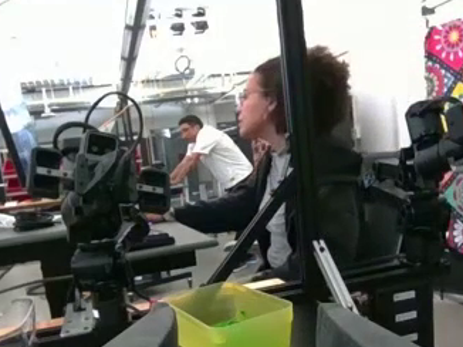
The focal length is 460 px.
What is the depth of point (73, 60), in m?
4.617
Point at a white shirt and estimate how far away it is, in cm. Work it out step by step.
Pixel: (223, 158)
Edge pixels: (207, 168), (234, 142)
Span in the image = √((234 − 207)² + (168 − 142)²) = 37 px
Physical span ≈ 36.1 cm
Distance from the camera = focal length × physical span ÷ span in the image = 460 × 36.1 ÷ 37 = 448.8 cm
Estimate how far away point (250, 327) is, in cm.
57.1
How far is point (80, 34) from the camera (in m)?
4.570
